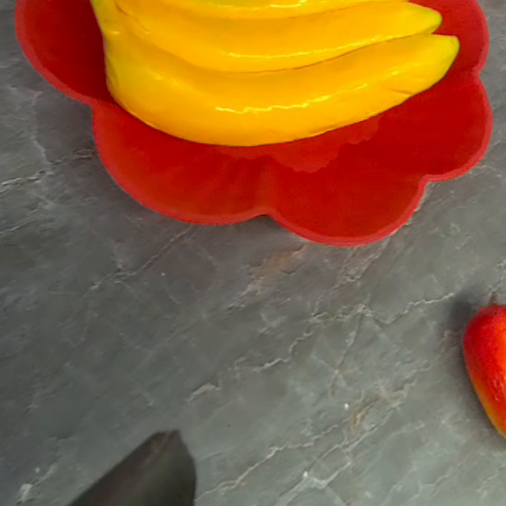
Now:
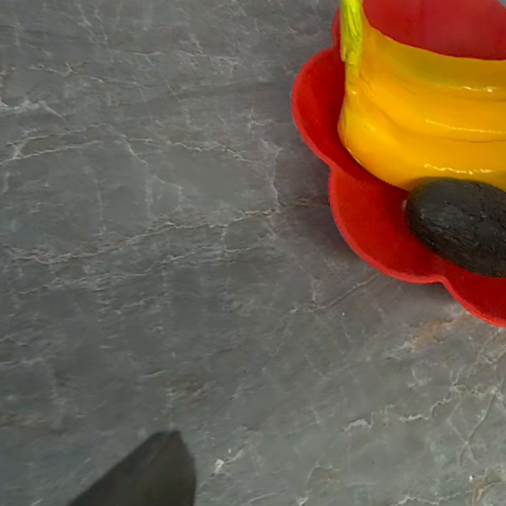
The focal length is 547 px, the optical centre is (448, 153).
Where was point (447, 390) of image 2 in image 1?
[306, 323]
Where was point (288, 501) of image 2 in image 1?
hidden
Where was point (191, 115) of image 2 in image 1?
out of view
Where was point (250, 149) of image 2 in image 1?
out of view
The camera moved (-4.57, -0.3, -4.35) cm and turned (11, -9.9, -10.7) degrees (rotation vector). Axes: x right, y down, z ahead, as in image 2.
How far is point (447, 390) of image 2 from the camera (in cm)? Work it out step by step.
In image 1: (306, 323)
Lens distortion: small, but non-square pixels can throw off triangulation
Depth ≈ 32.8 cm
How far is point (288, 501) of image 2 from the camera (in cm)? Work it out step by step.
In image 1: hidden, so can't triangulate
Depth ≈ 27.0 cm
